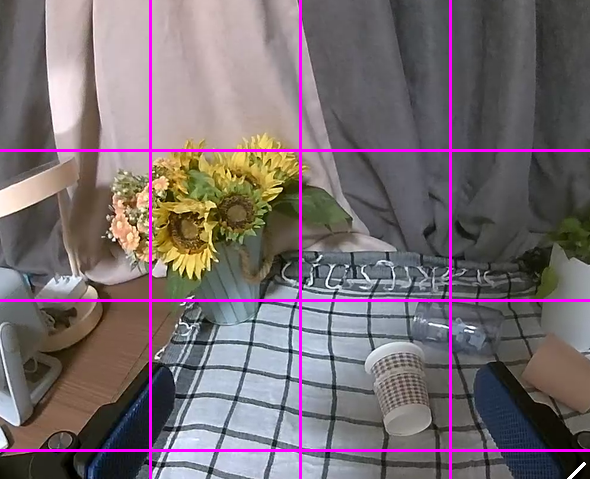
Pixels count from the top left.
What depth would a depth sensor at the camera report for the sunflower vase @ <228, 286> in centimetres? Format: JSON {"result_cm": 52.7}
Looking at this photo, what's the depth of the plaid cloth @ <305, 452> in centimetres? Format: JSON {"result_cm": 35.2}
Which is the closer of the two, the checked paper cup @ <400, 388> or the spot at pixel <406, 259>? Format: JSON {"result": "checked paper cup @ <400, 388>"}
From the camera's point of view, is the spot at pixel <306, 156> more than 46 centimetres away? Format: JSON {"result": true}
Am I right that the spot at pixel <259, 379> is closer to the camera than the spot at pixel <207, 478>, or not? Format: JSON {"result": false}
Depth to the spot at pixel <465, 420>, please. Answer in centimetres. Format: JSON {"result_cm": 36.0}
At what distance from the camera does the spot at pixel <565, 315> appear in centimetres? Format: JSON {"result_cm": 42.1}
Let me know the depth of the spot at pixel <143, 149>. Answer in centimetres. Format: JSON {"result_cm": 56.9}
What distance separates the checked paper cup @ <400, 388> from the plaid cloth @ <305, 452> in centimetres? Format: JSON {"result_cm": 12.7}
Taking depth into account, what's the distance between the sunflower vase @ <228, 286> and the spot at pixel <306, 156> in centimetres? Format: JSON {"result_cm": 23.7}
